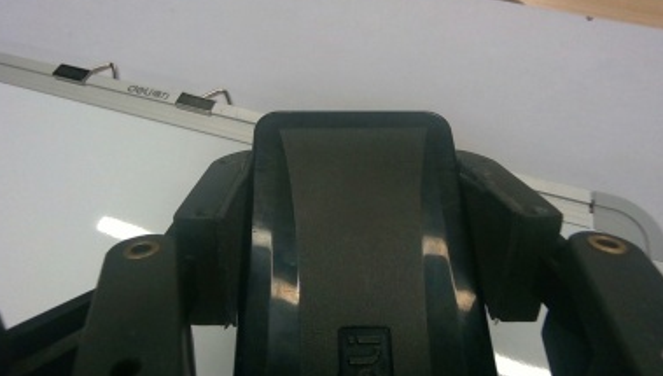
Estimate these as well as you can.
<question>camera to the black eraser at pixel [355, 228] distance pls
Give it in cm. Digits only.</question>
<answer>8.1</answer>
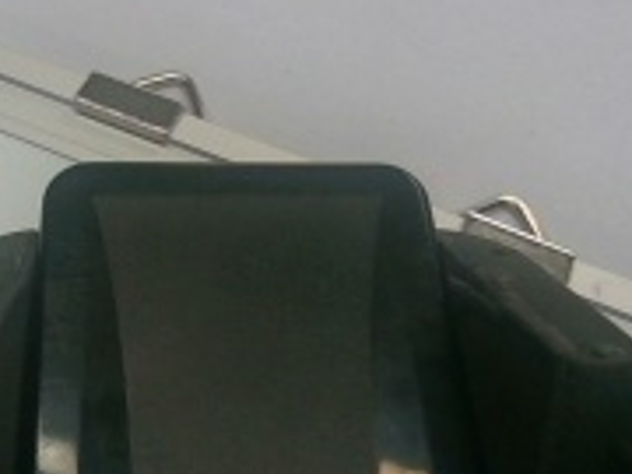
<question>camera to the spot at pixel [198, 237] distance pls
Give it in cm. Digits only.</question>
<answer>9.0</answer>
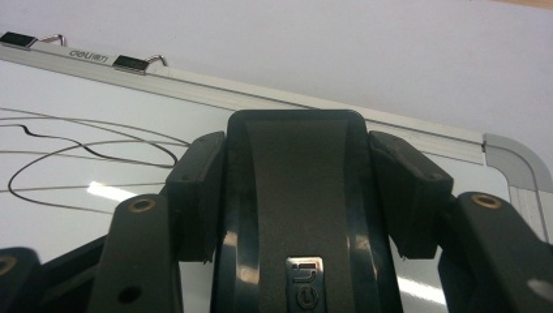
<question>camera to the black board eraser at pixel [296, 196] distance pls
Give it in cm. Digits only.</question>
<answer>8.0</answer>
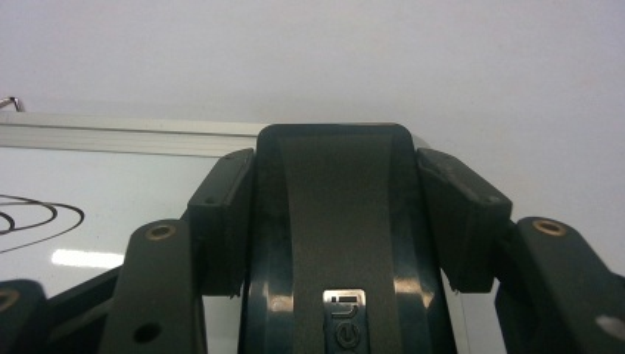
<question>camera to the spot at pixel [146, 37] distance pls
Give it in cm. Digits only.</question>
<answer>18.6</answer>
